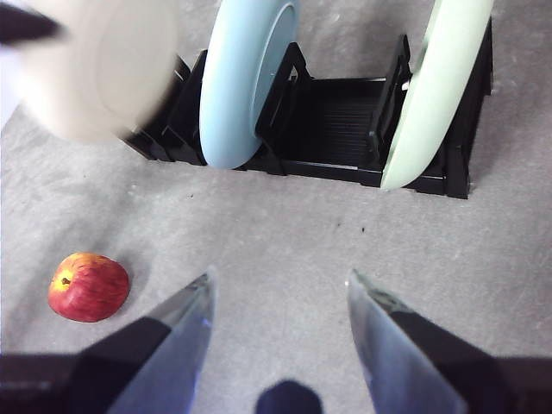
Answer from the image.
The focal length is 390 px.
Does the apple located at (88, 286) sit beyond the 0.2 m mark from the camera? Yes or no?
Yes.

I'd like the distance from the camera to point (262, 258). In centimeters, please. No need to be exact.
38 cm.

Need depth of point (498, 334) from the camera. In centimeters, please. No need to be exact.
27 cm.

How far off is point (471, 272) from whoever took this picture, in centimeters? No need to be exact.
30 cm.

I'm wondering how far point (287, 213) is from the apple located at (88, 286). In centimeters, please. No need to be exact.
21 cm.

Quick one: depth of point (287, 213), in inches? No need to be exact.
16 in.

